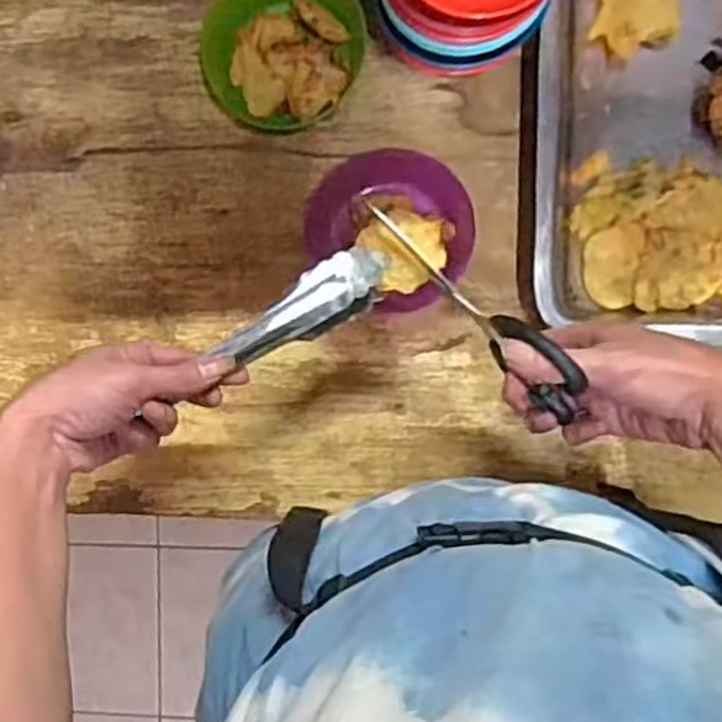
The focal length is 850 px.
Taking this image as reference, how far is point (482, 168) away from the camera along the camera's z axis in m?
0.680

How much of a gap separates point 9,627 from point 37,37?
1.566 feet

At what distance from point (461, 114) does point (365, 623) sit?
0.443 meters

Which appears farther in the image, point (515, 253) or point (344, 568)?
point (515, 253)

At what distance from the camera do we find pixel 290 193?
0.670 m

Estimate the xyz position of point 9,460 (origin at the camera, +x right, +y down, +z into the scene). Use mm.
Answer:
(-207, 59, 470)

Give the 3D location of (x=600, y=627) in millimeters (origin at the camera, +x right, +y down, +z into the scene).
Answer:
(89, 105, 337)

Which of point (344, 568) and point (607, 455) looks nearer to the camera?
point (344, 568)

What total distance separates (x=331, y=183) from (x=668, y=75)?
0.849 ft

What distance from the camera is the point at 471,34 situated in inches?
23.78

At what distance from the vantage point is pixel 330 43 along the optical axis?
2.130 feet

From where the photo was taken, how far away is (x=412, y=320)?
66.7 cm

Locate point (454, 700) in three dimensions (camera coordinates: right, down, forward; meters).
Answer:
(0.030, 0.116, 0.286)

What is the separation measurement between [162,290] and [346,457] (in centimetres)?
19.5

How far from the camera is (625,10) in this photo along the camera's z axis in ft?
2.158

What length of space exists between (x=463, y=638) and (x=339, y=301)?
288 millimetres

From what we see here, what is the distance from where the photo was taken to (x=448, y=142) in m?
0.681

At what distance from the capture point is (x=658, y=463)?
0.664m

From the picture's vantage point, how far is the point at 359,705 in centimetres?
29.5

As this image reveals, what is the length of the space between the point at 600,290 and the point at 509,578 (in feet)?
1.145
